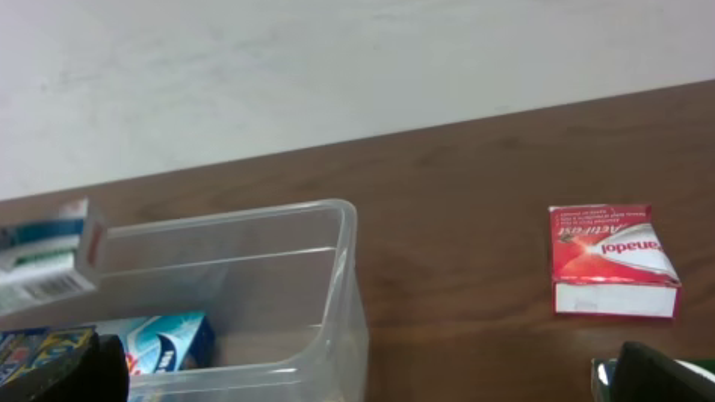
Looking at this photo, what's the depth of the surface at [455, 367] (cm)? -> About 29.9 centimeters.
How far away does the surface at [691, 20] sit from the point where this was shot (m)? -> 0.539 meters or so.
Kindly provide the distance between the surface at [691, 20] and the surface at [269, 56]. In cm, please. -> They're about 48.3 centimeters apart.
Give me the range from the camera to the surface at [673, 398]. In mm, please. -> It's about 76 millimeters away.
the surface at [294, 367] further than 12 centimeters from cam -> Yes
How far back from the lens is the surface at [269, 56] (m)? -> Somewhere near 0.578 meters.
